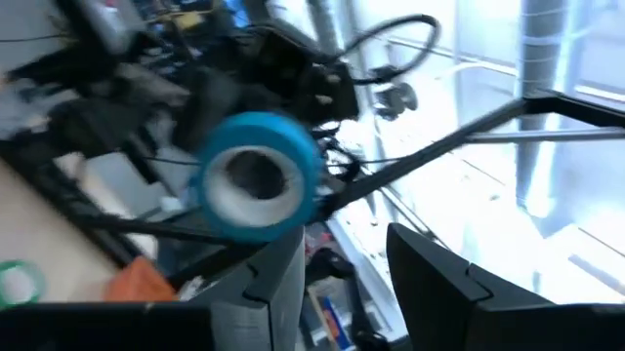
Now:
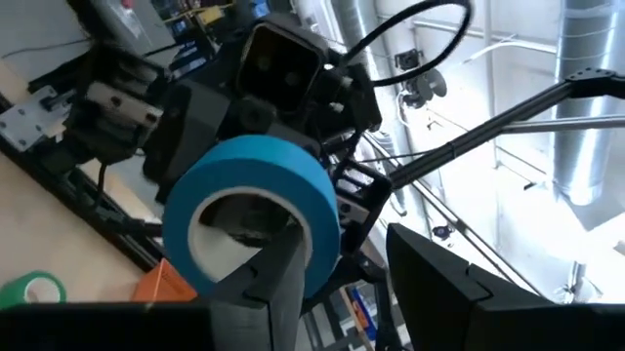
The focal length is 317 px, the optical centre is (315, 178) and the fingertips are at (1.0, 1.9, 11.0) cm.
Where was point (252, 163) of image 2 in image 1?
[263, 130]
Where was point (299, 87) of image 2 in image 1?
[294, 80]
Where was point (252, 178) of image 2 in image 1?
[263, 140]
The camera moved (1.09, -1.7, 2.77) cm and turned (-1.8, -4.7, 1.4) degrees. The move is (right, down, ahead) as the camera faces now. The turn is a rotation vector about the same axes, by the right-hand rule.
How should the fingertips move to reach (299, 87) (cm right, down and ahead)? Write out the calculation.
Match in image 1: (294, 80)
Lens distortion: small
With the camera's turn undone = (294, 80) rotated by (1.8, 4.7, -1.4) degrees = (317, 69)
Disparity in x = 317 - 299 = 18 px
Pixels from centre = 317 - 315 = 2 px
Depth = (focal length * move right - pixels from centre * move ahead) / disparity = (317 * 1.09 - 2 * 2.77) / 18 = (345.53 - 5.54) / 18 = 339.99 / 18 = 18.9 cm
Right of the camera = (x - centre x) * depth / focal length = (299 - 315) * 18.9 / 317 = -1.0 cm
Down from the camera = (y - centre y) * depth / focal length = (87 - 178) * 18.9 / 317 = -5.4 cm
From the fingertips = (right, down, depth) - fingertips = (-1.0, -5.4, 18.9) - (1.0, 1.9, 11.0) = (-2.0, -7.3, 7.9) cm
If I closed now, would that point be between the fingertips? no
